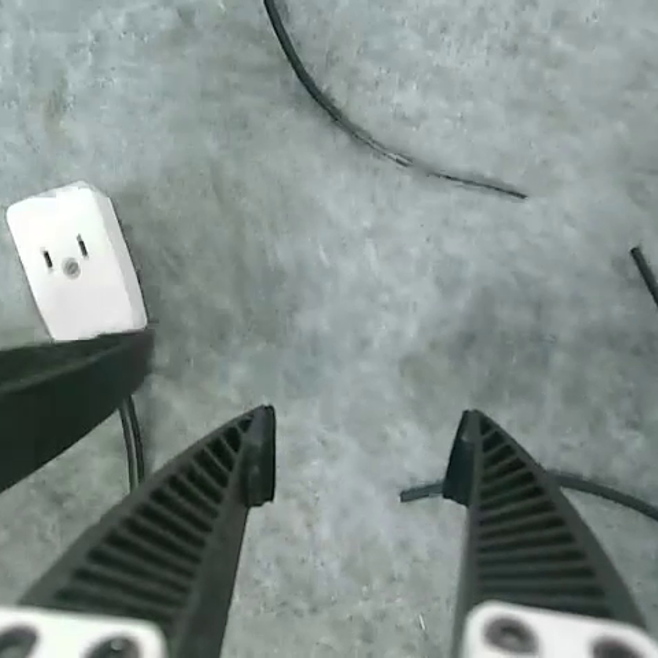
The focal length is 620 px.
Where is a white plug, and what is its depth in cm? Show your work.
Pixel: (65, 229)
Endpoints: (29, 282), (126, 248)
Size in the image = √((126 - 29)² + (282 - 248)²) = 103 px
Physical size ≈ 3.3 cm
Depth = focal length · physical size / size in the image = 620 · 3.3 / 103 = 19.9 cm
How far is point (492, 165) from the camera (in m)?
0.218
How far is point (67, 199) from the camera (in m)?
0.201
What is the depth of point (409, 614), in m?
0.208
